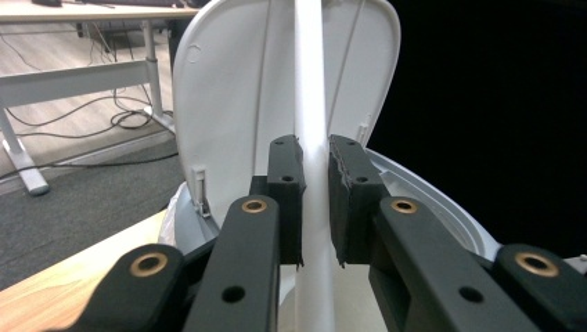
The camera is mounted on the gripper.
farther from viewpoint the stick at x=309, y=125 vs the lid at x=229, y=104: The lid.
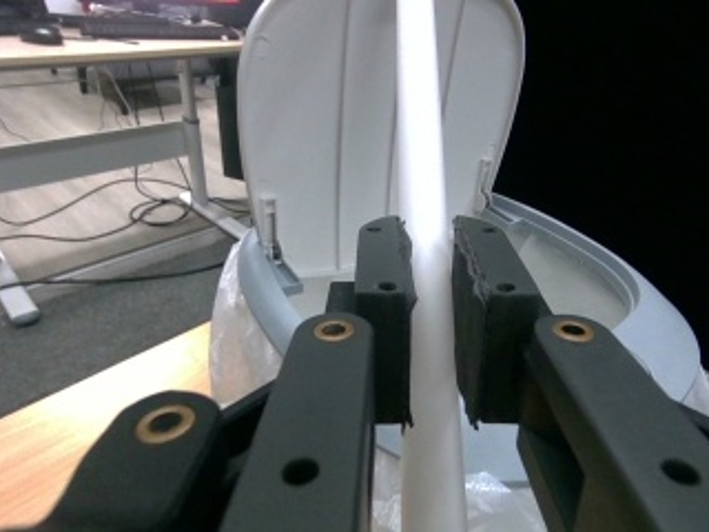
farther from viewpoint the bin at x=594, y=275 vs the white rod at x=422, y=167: The bin.
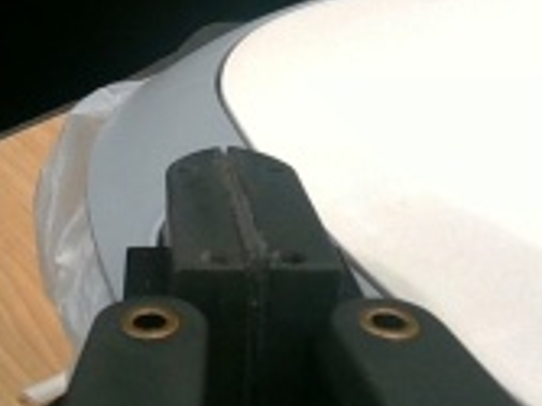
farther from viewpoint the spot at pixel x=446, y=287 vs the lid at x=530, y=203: The lid at x=530, y=203.
